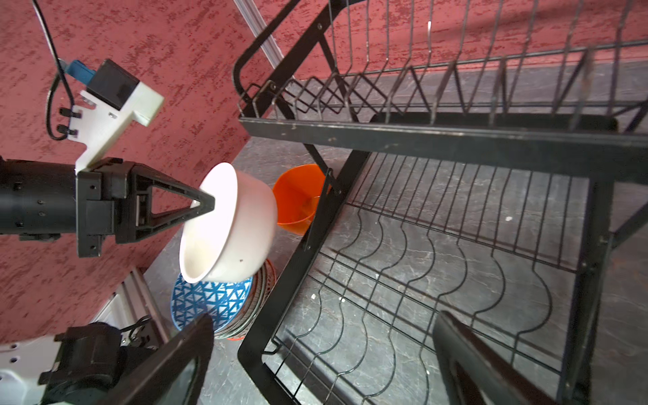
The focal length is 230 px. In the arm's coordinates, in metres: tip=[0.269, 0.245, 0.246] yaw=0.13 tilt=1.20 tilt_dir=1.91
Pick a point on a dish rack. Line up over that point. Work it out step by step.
Dish rack: at (420, 137)
Going straight down, the gripper lands at: (411, 371)
Gap right in the image ≈ 0.059 m
Gap up in the image ≈ 0.069 m
Image right, in the arm's axes = (cos(yaw), sin(yaw)) = (cos(0.13), sin(0.13)) = (0.992, 0.130)
Image up, in the arm's axes = (-sin(yaw), cos(yaw)) = (-0.130, 0.992)
Move = gap right × image right + gap up × image up = 0.059 × (0.992, 0.130) + 0.069 × (-0.130, 0.992) = (0.050, 0.076) m
Goal = tip + move = (0.269, 0.245) + (0.050, 0.076) = (0.319, 0.321) m
Length of the move = √(0.050² + 0.076²) = 0.091 m
Lined up before moving (within 0.02 m)? 0.091 ≥ 0.02, so no
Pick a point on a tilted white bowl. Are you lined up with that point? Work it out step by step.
Tilted white bowl: at (241, 231)
Going straight down, the gripper lands at: (411, 371)
Gap right in the image ≈ -0.099 m
Gap up in the image ≈ 0.089 m
Image right, in the arm's axes = (cos(yaw), sin(yaw)) = (cos(0.13), sin(0.13)) = (0.992, 0.130)
Image up, in the arm's axes = (-sin(yaw), cos(yaw)) = (-0.130, 0.992)
Move = gap right × image right + gap up × image up = -0.099 × (0.992, 0.130) + 0.089 × (-0.130, 0.992) = (-0.110, 0.075) m
Goal = tip + move = (0.269, 0.245) + (-0.110, 0.075) = (0.159, 0.320) m
Length of the move = √((-0.110)² + 0.075²) = 0.133 m
Lined up (within 0.02 m)? 0.133 ≥ 0.02, so no
